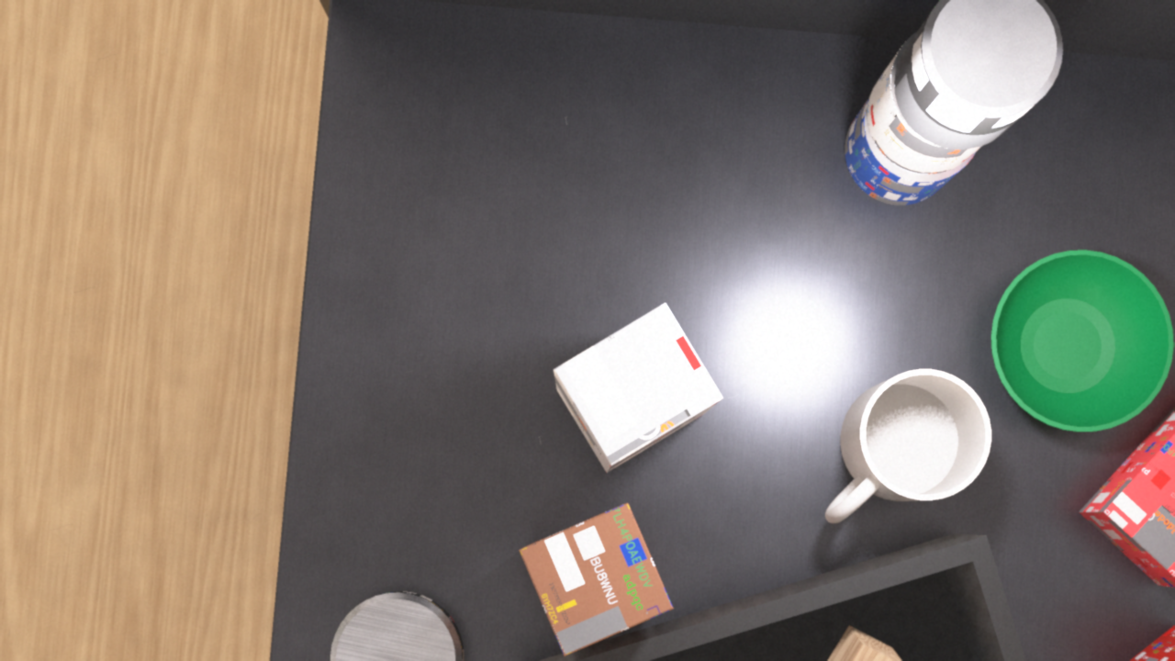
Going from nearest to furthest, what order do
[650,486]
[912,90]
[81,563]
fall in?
[912,90], [650,486], [81,563]

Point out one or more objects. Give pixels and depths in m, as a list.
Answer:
- box (596, 578): 1.252 m
- can (977, 69): 1.143 m

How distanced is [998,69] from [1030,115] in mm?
343

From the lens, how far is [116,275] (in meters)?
2.372

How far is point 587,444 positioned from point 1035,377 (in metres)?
0.301

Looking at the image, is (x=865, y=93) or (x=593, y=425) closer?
(x=593, y=425)

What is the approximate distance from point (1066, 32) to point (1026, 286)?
0.168m

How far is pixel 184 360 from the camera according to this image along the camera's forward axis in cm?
236.4

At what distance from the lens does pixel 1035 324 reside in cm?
145.9

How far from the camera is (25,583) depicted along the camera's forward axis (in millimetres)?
2343

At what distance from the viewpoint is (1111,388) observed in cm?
144.8

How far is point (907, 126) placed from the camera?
1.257 meters

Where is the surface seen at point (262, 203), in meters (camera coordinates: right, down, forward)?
(-0.354, -0.138, 2.379)

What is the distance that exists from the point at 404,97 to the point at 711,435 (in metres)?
0.307

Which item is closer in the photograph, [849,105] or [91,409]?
[849,105]

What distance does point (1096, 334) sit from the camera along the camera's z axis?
145.9cm

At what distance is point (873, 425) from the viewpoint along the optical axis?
4.768 ft

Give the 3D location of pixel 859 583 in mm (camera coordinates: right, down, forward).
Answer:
(165, 154, 1329)
